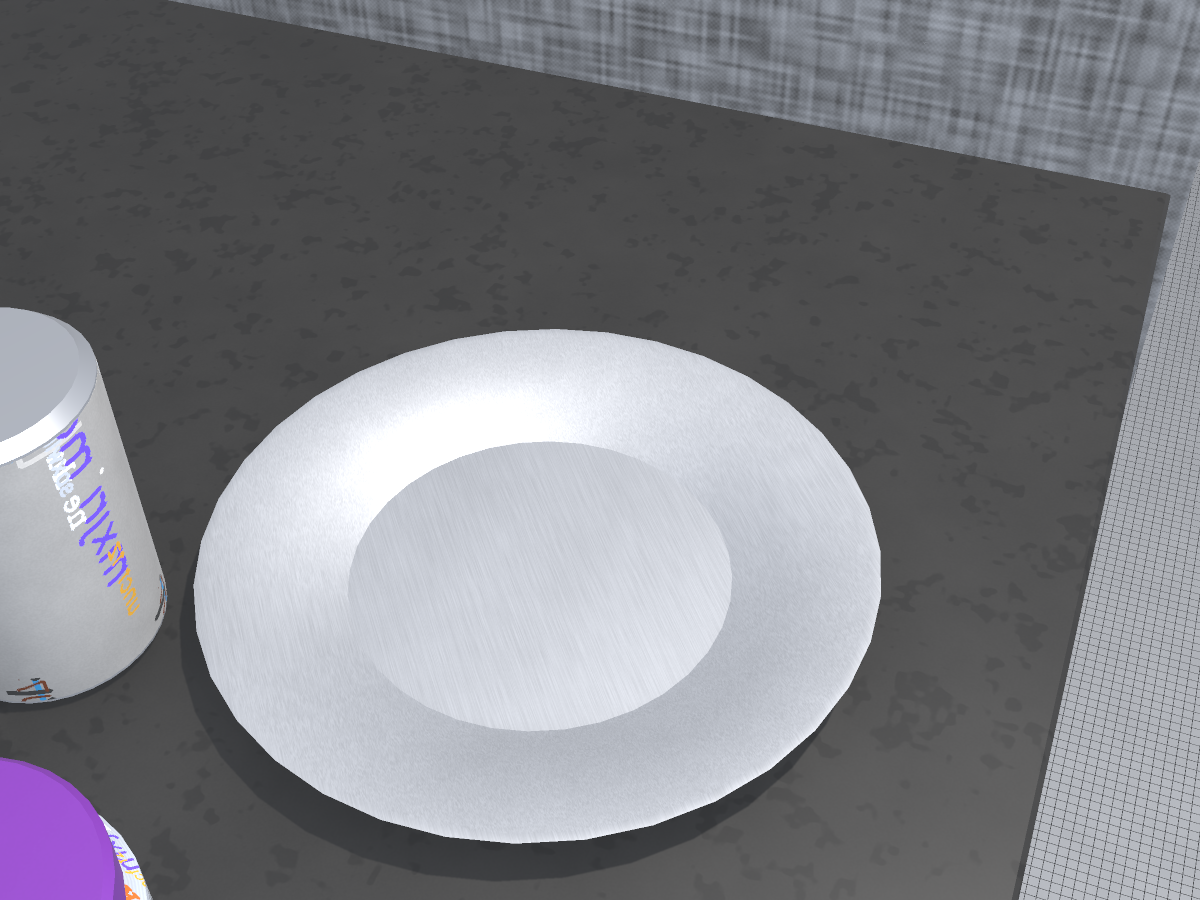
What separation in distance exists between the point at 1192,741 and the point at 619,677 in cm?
99.8

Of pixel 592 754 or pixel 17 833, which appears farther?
pixel 592 754

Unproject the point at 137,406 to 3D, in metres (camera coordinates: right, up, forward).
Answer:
(-0.180, 0.017, 0.606)

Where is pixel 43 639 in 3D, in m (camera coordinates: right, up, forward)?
(-0.171, -0.058, 0.479)

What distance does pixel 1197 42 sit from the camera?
2.322ft

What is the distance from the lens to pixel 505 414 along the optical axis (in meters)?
0.588

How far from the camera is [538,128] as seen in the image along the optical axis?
0.746m

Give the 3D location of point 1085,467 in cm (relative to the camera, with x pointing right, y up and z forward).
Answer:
(18.0, -0.6, 57.6)

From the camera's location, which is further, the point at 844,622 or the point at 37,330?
the point at 844,622

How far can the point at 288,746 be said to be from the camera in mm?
469

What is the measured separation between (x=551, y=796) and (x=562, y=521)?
12.2cm

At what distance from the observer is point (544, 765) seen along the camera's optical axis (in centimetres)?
47.2

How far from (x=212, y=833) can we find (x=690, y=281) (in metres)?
0.309

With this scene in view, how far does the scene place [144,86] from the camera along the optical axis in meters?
0.778

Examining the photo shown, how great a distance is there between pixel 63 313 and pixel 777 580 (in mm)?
325

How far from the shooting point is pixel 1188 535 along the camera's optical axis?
1518 mm

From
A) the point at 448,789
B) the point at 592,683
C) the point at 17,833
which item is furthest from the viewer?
the point at 592,683

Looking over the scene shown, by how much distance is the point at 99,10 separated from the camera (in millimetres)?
835

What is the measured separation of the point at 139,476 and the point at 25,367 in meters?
0.128

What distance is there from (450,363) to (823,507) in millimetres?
156

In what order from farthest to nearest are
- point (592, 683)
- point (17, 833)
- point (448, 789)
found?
1. point (592, 683)
2. point (448, 789)
3. point (17, 833)

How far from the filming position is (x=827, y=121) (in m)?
0.806

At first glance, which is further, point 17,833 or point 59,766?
point 59,766
